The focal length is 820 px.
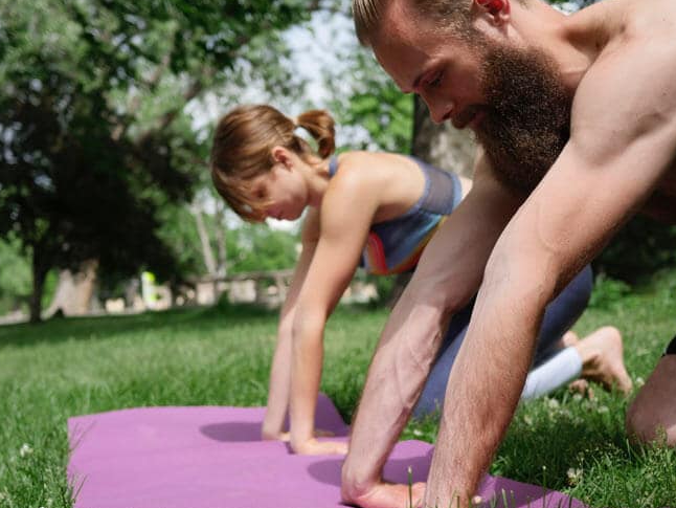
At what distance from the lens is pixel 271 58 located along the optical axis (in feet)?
68.8

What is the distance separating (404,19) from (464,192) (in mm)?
1809

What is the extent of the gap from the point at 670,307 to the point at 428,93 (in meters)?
8.17

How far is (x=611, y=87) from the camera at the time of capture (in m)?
1.81

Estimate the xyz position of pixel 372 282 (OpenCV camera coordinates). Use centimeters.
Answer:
(77, 65, 1861)

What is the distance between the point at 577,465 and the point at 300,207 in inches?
64.7

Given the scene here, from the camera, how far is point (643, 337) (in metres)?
6.24

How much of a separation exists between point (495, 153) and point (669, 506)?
3.38 ft

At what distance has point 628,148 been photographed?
1796 millimetres

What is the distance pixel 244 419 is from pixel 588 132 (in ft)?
8.37

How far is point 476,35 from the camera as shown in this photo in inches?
84.4

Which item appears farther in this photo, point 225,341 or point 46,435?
point 225,341

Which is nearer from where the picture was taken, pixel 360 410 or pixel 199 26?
pixel 360 410

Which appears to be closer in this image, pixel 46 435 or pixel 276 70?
pixel 46 435

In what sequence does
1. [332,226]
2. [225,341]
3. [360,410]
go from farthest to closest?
1. [225,341]
2. [332,226]
3. [360,410]

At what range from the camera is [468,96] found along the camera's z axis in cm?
222

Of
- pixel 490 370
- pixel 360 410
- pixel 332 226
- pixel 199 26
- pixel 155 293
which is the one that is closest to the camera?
pixel 490 370

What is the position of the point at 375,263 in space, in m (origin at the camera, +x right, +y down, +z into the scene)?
(0.17, 0.04, 3.85)

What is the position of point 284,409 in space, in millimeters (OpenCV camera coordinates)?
(-234, 672, 3521)

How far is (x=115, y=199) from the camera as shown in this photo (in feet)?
62.0

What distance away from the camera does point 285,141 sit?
3.52m

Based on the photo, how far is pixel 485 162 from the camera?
253 cm

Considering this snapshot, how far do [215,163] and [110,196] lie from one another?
16.0 metres
